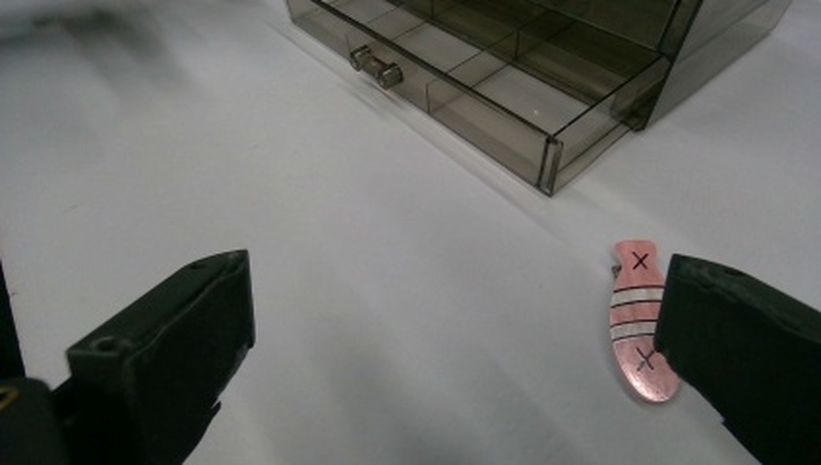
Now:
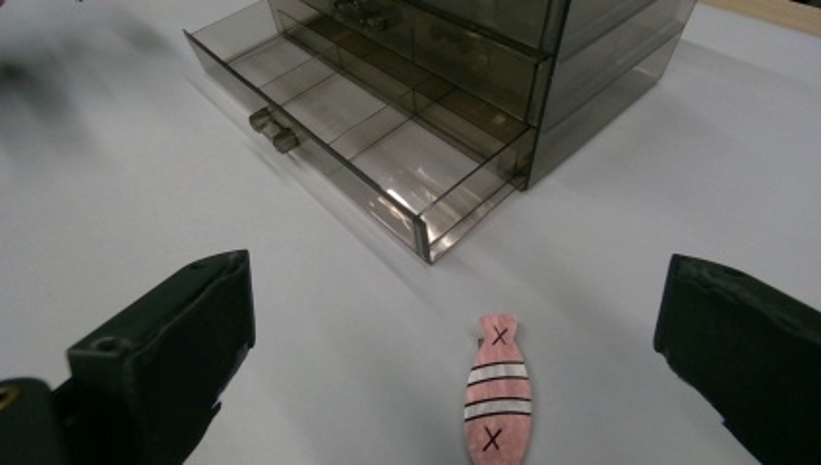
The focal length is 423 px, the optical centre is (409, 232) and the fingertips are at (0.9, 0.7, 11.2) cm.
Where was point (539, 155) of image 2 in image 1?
[667, 88]
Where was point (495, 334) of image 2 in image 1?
[635, 259]
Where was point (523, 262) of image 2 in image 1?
[648, 197]
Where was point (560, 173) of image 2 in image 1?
[675, 116]
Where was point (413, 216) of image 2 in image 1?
[547, 136]
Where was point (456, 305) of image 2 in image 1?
[582, 234]
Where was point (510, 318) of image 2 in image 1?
[649, 245]
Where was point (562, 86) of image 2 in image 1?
[709, 6]
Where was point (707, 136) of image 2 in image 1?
out of view
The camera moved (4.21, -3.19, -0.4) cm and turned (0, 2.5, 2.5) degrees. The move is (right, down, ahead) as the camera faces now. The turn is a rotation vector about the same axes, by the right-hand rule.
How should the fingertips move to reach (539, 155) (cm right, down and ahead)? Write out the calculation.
Match in image 1: (667, 88)
Lens distortion: small
With the camera's turn undone = (667, 88) rotated by (0, -2.5, -2.5) degrees = (636, 81)
Disparity in x = 636 - 539 = 97 px
Pixels from centre = 636 - 409 = 227 px
Depth = (focal length · move right - pixels from centre · move ahead) / disparity = (423 · 4.21 - 227 · (-0.4)) / 97 = (1780.83 - (-90.8)) / 97 = 1871.63 / 97 = 19.3 cm
Right of the camera = (x - centre x) · depth / focal length = (539 - 409) · 19.3 / 423 = 5.9 cm
Down from the camera = (y - centre y) · depth / focal length = (155 - 232) · 19.3 / 423 = -3.5 cm
Offset = (right, down, depth) - fingertips = (5.9, -3.5, 19.3) - (0.9, 0.7, 11.2) = (5.0, -4.2, 8.1) cm
Between the fingers? no
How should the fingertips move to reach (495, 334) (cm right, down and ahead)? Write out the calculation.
Match in image 1: (635, 259)
Lens distortion: small
With the camera's turn undone = (635, 259) rotated by (0, -2.5, -2.5) degrees = (613, 249)
Disparity in x = 613 - 495 = 118 px
Pixels from centre = 613 - 409 = 204 px
Depth = (focal length · move right - pixels from centre · move ahead) / disparity = (423 · 4.21 - 204 · (-0.4)) / 118 = (1780.83 - (-81.6)) / 118 = 1862.43 / 118 = 15.8 cm
Right of the camera = (x - centre x) · depth / focal length = (495 - 409) · 15.8 / 423 = 3.2 cm
Down from the camera = (y - centre y) · depth / focal length = (334 - 232) · 15.8 / 423 = 3.8 cm
Offset = (right, down, depth) - fingertips = (3.2, 3.8, 15.8) - (0.9, 0.7, 11.2) = (2.3, 3.1, 4.6) cm
Between the fingers? no
